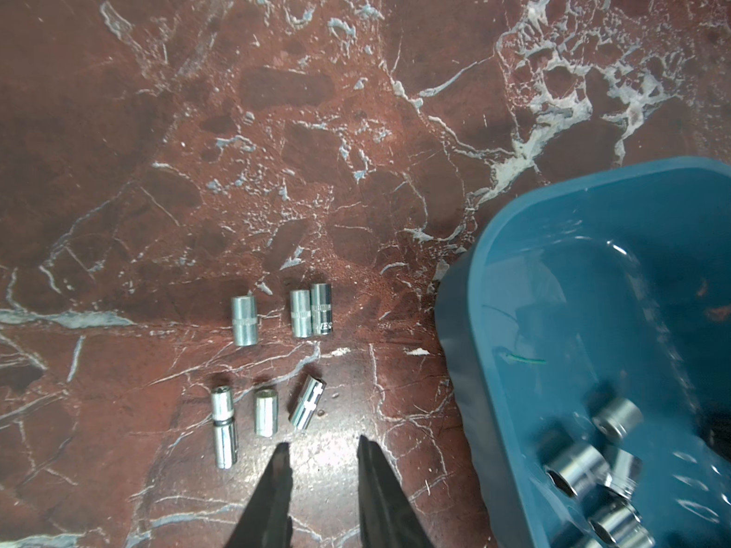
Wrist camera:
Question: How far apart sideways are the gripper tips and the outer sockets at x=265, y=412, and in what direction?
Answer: Something like 3.2 cm left.

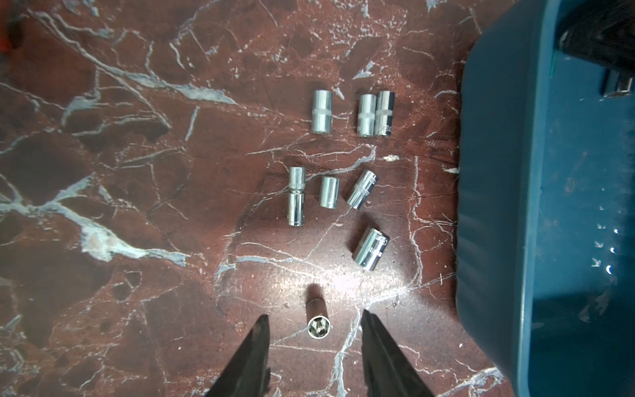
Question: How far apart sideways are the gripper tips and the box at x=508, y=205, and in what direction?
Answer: Something like 9.6 cm right.

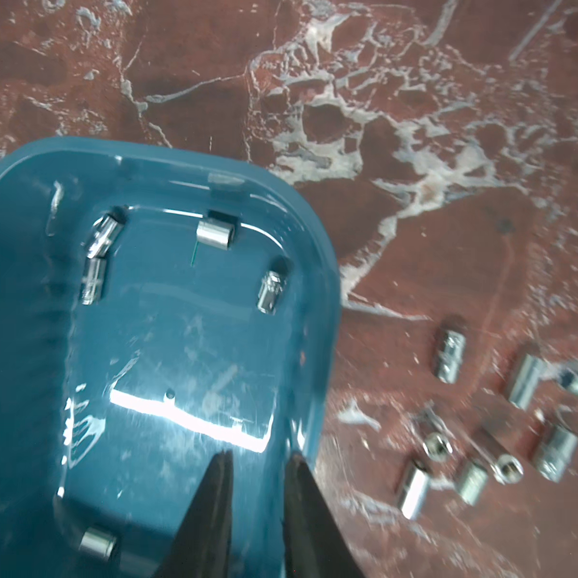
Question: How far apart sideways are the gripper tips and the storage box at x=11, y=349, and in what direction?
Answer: Something like 12.9 cm left.

